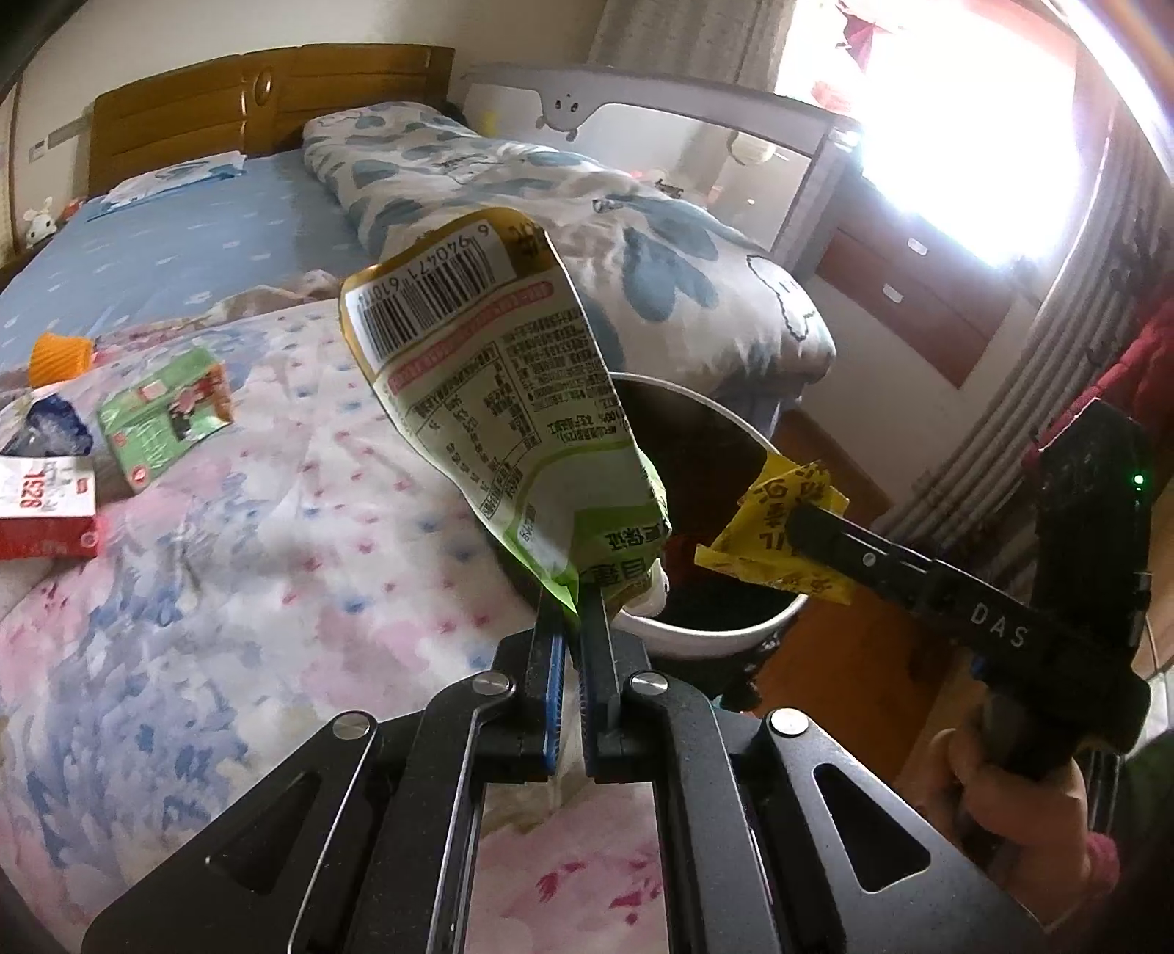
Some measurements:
- If the photo were cut along a vertical line running between the wrapper seen at column 770, row 528 and the green drink pouch seen at column 508, row 409, which piece would hold the wrapper seen at column 770, row 528, the right or left one?
= right
- If this image were shown on a transparent display and viewed from its back, is the wrapper seen at column 770, row 528 to the left or right of the green drink pouch seen at column 508, row 409?
= left
